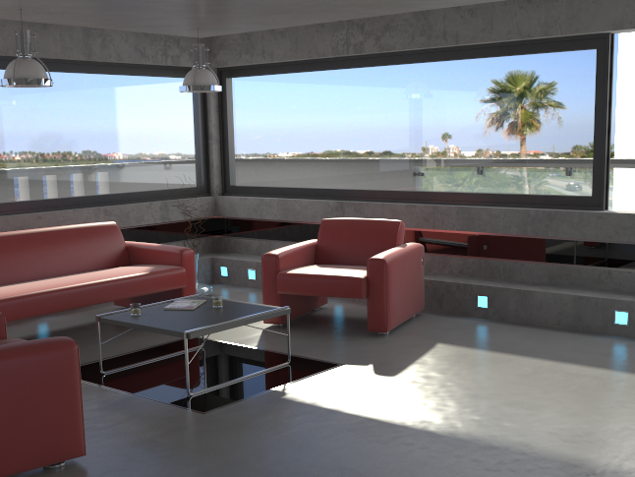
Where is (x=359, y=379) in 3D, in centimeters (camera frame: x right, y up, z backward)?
(29, -97, -598)

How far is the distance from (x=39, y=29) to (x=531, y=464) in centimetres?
644

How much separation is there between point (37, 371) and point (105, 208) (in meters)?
5.10

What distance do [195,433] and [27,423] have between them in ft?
3.34

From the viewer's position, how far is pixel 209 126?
1039cm

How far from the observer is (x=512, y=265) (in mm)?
8055

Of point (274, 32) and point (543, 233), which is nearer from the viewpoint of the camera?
point (543, 233)

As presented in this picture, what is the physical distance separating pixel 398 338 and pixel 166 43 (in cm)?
460

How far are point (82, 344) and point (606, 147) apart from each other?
4.73 metres

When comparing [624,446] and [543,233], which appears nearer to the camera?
[624,446]

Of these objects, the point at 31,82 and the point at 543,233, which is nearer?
the point at 31,82

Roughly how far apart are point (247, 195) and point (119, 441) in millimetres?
5685

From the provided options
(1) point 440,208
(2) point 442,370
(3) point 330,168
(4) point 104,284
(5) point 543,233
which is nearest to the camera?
(2) point 442,370

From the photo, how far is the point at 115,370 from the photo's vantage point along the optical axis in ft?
20.8

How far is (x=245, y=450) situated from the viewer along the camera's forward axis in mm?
4654

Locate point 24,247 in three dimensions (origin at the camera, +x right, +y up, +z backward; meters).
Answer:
(-2.55, -0.08, -7.58)

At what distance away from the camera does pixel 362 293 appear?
7.15 meters

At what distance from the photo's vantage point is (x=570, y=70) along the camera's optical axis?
7726mm

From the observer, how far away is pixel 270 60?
9.68m

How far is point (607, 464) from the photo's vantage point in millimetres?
4349

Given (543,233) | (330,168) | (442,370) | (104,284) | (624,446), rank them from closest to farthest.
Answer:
(624,446)
(442,370)
(104,284)
(543,233)
(330,168)

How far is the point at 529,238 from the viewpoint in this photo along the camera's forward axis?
312 inches

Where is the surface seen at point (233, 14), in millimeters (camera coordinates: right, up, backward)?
(-678, 1804, -7143)
